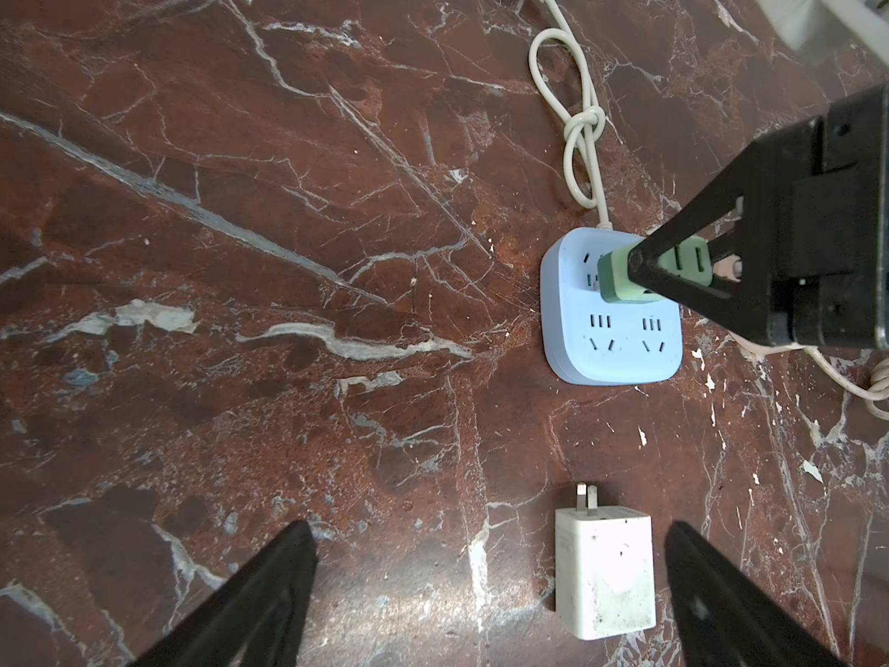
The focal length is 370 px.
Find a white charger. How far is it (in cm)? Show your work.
Position in the image: (605, 587)
Edge pixels: (555, 562), (652, 558)
Size in the image = √((652 - 555)² + (562 - 558)²) = 97 px
Actual size ≈ 5.7 cm
Depth = focal length × actual size / size in the image = 370 × 5.7 / 97 = 21.7 cm
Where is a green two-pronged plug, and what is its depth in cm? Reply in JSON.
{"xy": [687, 260], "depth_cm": 19.0}
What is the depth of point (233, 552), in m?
0.178
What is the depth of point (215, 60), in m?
0.215
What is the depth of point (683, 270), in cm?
18.7
